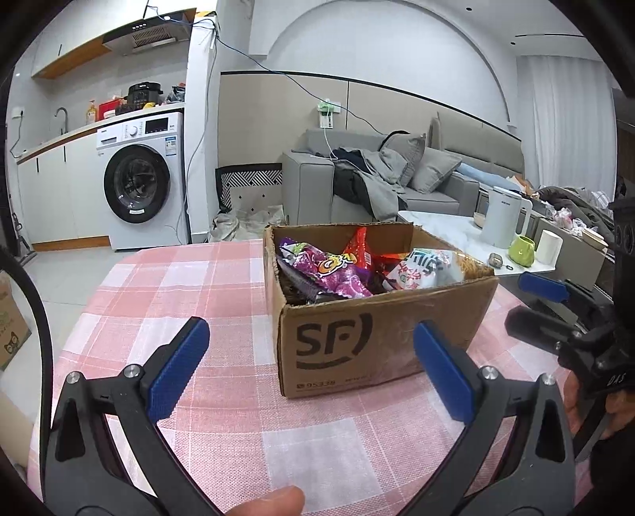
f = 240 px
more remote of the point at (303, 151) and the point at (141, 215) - the point at (303, 151)
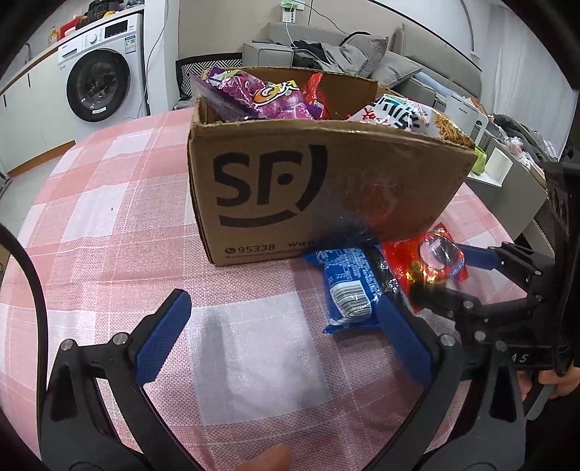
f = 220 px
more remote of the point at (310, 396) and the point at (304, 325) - the point at (304, 325)
